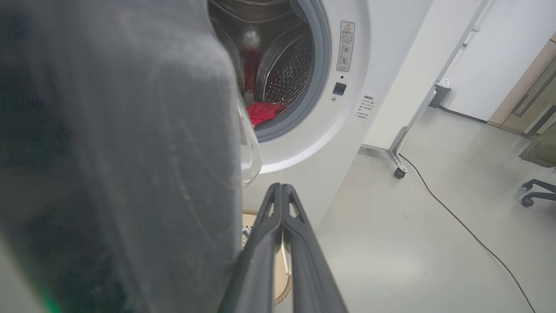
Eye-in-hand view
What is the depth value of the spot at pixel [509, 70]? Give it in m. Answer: 2.131
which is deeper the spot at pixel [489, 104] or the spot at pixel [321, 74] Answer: spot at pixel [489, 104]
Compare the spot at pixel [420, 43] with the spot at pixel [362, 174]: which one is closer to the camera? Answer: spot at pixel [420, 43]
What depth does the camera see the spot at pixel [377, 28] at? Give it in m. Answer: 0.330
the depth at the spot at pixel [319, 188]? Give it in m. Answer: 0.546
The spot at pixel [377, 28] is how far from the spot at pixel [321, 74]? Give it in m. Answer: 0.109
